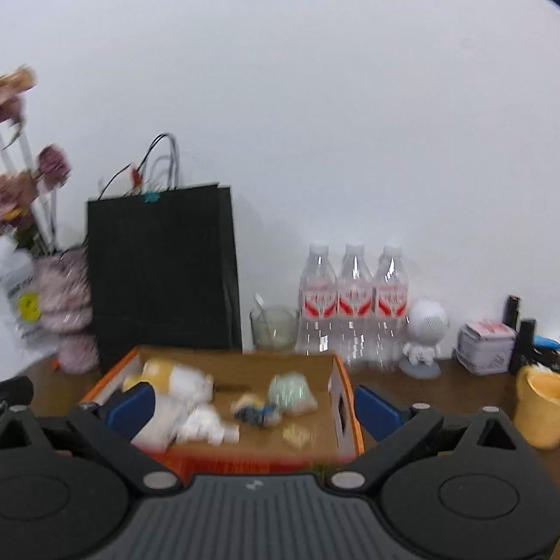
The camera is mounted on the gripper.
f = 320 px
Operator: If the aim is to nudge the white figurine so it ends up further from the pale green packet located at [291, 390], should the gripper contact the white figurine on its right or left side from the camera's perspective?
Robot: left
Operator: Dragging the mouse pointer from the white figurine to the pale green packet located at [291, 390] in this image, which way would it move, right or left?
Robot: left
Operator: From which side should air be blown at the orange cardboard box located at [112, 374] to move it away from the photo's middle, left or right?
Robot: right
